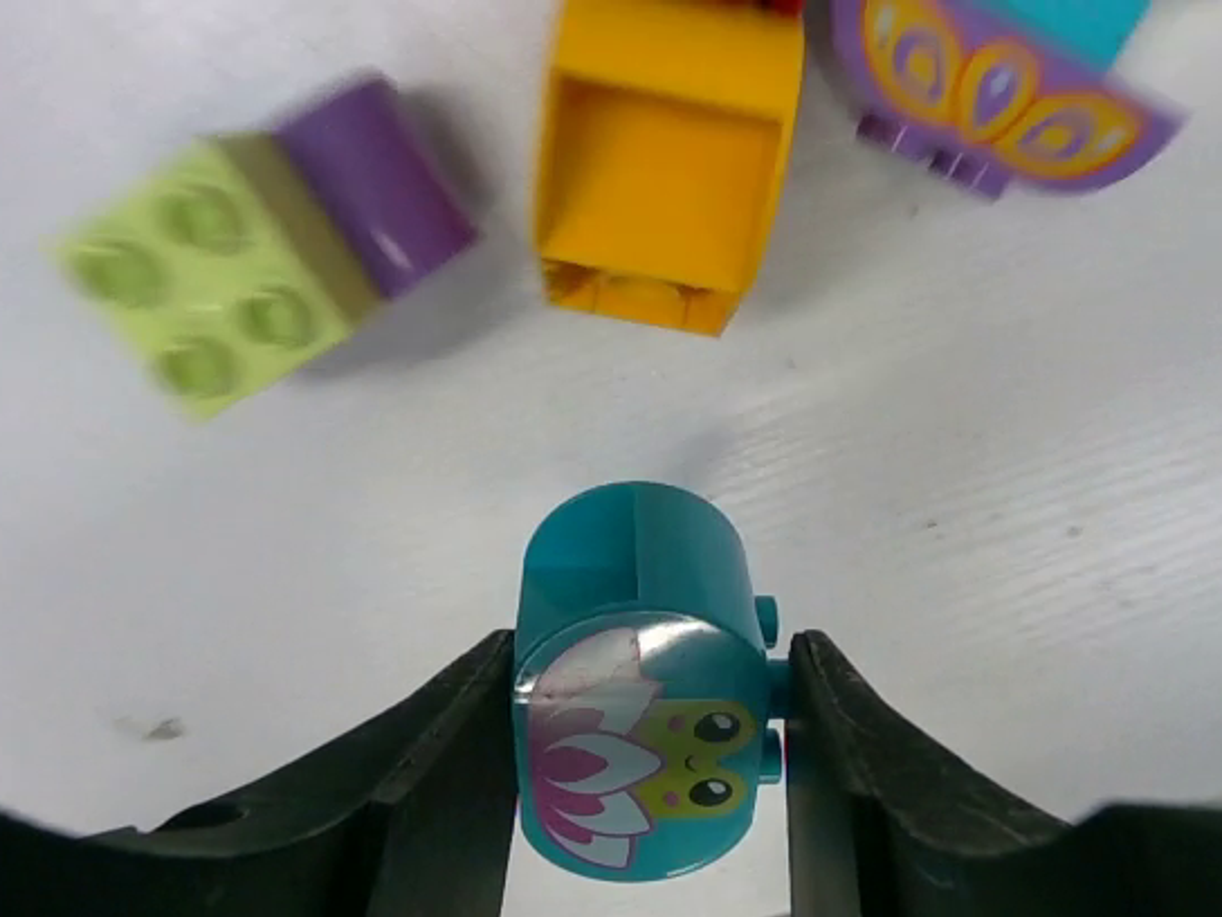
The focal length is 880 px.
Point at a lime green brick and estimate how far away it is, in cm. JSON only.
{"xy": [219, 268], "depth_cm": 12.8}
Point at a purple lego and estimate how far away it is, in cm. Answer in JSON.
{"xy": [353, 144], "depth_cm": 14.3}
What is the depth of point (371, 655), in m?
0.23
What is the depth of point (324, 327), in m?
0.13
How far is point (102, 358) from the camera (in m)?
0.19
